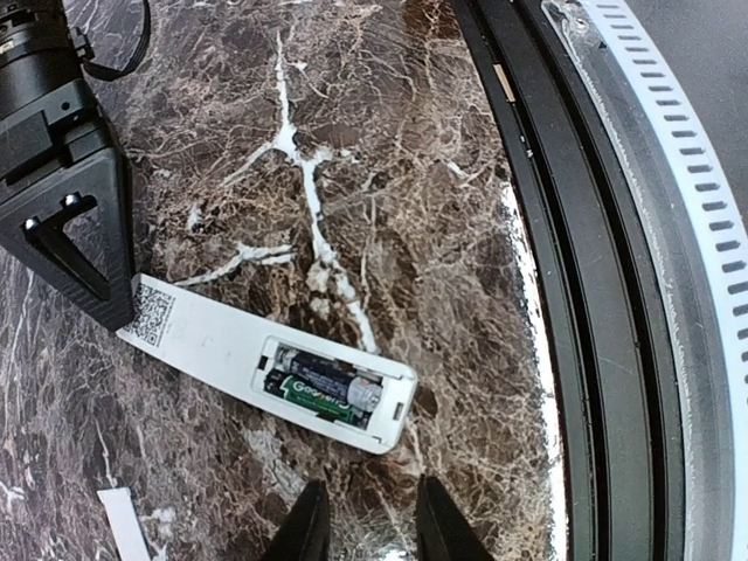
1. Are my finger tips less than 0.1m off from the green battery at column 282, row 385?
yes
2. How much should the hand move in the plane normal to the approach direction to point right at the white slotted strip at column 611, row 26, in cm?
16cm right and 16cm up
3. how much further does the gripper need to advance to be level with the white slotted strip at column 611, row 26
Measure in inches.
about 7in
